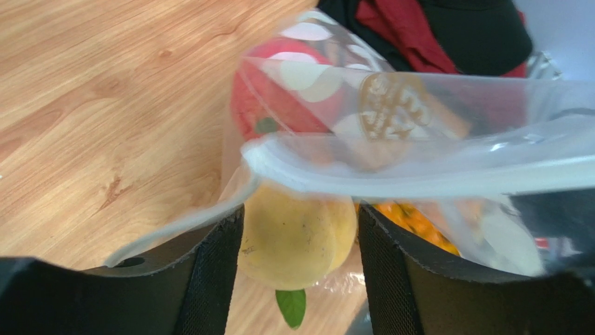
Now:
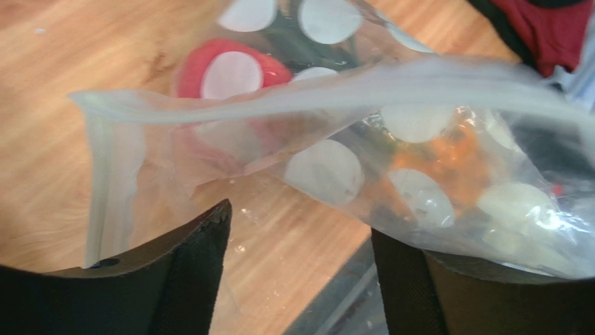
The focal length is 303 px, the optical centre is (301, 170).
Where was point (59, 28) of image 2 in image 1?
[17, 171]
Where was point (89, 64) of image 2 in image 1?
[45, 200]
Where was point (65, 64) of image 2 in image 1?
[21, 204]
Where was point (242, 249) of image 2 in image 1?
out of view
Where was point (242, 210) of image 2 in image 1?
hidden
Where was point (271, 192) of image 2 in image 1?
[238, 296]
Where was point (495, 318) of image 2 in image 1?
on the gripper
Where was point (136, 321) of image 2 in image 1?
on the gripper
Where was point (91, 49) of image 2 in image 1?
[48, 185]
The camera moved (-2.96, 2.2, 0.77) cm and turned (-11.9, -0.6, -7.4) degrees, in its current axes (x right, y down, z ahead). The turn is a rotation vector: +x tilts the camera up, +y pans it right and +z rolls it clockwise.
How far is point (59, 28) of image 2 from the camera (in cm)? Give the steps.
Same point in image 1: (17, 171)
Lens distortion: small
Without the rotation = (17, 171) rotated by (11.9, 0.6, 7.4) degrees = (20, 70)
Parallax in y = 70 - 28 = 42 px
Pixels from centre = 70 - 170 = -100 px
Depth = (focal length * move down - pixels from centre * move ahead) / parallax = (303 * 2.2 - (-100) * 0.77) / 42 = (666.6 - (-77)) / 42 = 743.6 / 42 = 17.7 cm
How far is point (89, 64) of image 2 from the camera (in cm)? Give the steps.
Same point in image 1: (45, 200)
Lens distortion: small
Without the rotation = (45, 200) rotated by (11.9, 0.6, 7.4) degrees = (50, 104)
Parallax in y = 104 - 64 = 40 px
Pixels from centre = 104 - 170 = -66 px
Depth = (focal length * move down - pixels from centre * move ahead) / parallax = (303 * 2.2 - (-66) * 0.77) / 40 = (666.6 - (-50.82)) / 40 = 717.42 / 40 = 17.9 cm
